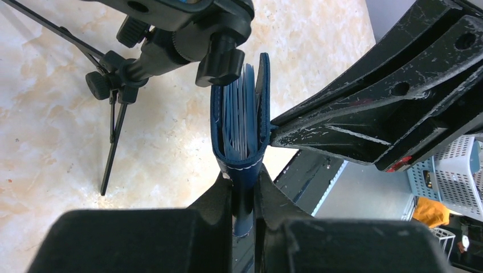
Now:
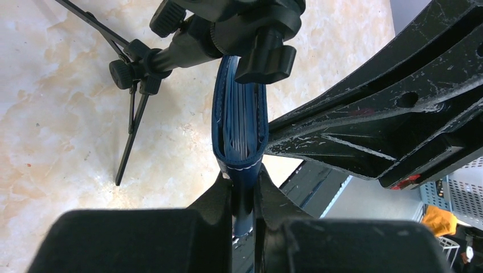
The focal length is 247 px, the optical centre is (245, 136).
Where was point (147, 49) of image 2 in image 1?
[122, 59]
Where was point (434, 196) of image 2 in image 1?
[423, 187]
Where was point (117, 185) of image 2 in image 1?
[102, 195]
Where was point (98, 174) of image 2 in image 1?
[82, 186]
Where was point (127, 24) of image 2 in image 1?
[104, 37]
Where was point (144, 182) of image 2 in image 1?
[130, 191]
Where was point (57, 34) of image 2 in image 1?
[32, 50]
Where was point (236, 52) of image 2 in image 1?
[197, 58]
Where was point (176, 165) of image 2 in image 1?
[162, 172]
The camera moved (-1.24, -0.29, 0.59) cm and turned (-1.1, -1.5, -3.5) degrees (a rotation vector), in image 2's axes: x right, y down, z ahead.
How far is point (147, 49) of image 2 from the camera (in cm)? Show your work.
In image 1: (122, 59)
Lens distortion: small
Corrected for the turn = (122, 59) rotated by (1.1, 1.5, 3.5) degrees = (134, 48)
Disparity in x = 134 - 147 = -13 px
Pixels from centre = 134 - 245 = -111 px
Depth = (focal length · move right - pixels from centre · move ahead) / disparity = (247 · (-1.24) - (-111) · 0.59) / (-13) = (-306.28 - (-65.49)) / (-13) = -240.79 / (-13) = 18.5 cm
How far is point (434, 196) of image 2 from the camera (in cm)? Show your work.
In image 1: (423, 187)
Lens distortion: small
Corrected for the turn = (423, 187) rotated by (1.1, 1.5, 3.5) degrees = (429, 194)
Disparity in x = 429 - 434 = -5 px, too small to triangulate
Depth ≈ 77.9 cm
